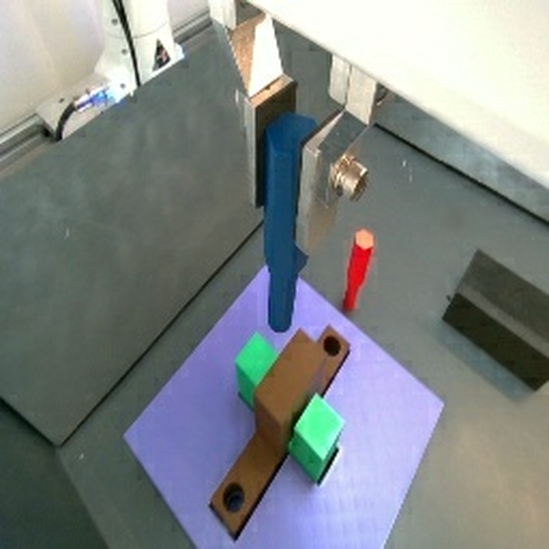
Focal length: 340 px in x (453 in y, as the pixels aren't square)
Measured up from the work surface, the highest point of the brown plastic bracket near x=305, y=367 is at 0.134 m.
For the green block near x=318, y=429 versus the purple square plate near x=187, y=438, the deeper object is the purple square plate.
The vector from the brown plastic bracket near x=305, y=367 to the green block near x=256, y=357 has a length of 0.052 m.
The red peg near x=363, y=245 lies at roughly 0.379 m from the camera.
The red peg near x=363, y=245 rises 0.100 m from the work surface.
